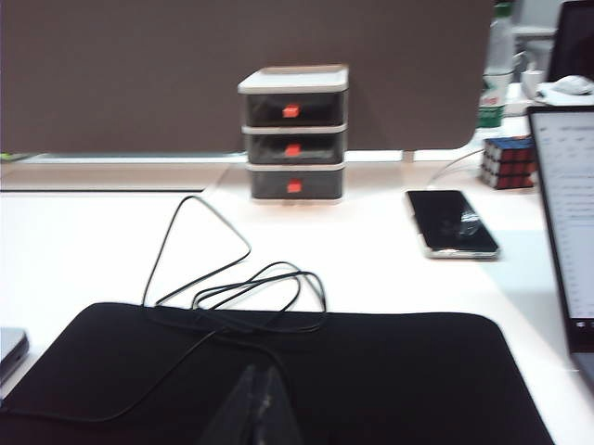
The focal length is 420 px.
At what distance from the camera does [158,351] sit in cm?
32.6

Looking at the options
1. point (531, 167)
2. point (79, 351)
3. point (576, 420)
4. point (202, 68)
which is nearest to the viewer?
point (576, 420)

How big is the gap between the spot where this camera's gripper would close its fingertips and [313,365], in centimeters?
22.4

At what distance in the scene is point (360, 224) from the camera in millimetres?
515

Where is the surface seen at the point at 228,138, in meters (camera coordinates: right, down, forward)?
(-0.125, -0.141, 0.719)

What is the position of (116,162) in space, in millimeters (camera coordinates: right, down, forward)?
(-335, -105, 764)

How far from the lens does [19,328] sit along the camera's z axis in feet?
1.10

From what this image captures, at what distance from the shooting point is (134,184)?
0.66m

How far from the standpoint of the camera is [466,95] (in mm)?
647

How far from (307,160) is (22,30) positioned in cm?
51.6

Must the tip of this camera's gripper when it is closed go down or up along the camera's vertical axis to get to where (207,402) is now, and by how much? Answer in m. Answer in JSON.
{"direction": "down", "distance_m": 0.084}

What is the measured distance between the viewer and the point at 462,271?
41.7cm

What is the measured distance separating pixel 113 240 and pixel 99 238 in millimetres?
20

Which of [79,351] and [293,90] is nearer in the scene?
[79,351]

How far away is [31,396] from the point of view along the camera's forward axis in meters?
0.29

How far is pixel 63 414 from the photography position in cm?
27.5

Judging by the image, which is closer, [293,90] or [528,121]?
[528,121]

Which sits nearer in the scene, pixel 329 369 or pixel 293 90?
pixel 329 369

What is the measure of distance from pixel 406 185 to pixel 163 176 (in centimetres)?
38.6

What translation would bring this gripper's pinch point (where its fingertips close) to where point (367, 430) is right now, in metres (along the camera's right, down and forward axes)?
(0.049, 0.092, 0.165)

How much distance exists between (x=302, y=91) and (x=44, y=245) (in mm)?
355

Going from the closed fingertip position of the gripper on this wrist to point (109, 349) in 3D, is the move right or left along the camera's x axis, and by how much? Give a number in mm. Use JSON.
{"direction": "left", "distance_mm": 141}

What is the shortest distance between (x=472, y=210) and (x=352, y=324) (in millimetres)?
253

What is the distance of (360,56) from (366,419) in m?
0.53

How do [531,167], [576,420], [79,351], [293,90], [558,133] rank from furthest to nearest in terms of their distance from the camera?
[531,167]
[293,90]
[558,133]
[79,351]
[576,420]

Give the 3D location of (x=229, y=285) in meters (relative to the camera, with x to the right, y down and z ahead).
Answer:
(-0.070, 0.062, 0.409)

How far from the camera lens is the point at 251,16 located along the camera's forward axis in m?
0.62
